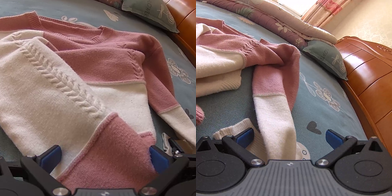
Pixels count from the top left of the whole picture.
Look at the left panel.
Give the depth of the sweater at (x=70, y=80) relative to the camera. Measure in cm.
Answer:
17.9
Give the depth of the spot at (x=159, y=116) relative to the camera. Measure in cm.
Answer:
29.0
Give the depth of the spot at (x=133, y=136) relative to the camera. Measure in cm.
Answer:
14.0
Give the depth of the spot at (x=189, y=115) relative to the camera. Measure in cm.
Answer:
35.5
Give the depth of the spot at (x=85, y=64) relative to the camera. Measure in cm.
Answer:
24.8
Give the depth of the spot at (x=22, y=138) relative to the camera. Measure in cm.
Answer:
14.3
